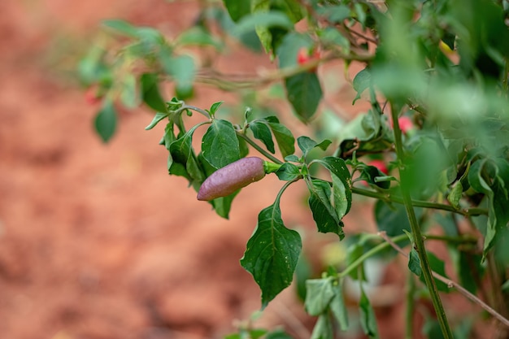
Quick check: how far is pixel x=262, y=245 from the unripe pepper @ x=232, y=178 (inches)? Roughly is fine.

Just about 2 in.

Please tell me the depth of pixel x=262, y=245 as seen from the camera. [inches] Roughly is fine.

It's 22 in away.

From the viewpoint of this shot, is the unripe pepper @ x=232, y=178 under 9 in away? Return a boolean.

false

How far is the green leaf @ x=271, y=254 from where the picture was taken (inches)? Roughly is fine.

Estimated at 22 in.

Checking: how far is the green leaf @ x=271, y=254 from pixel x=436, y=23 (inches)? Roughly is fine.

Estimated: 6 in.

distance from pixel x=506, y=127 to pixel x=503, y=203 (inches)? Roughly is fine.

It's about 2 in.

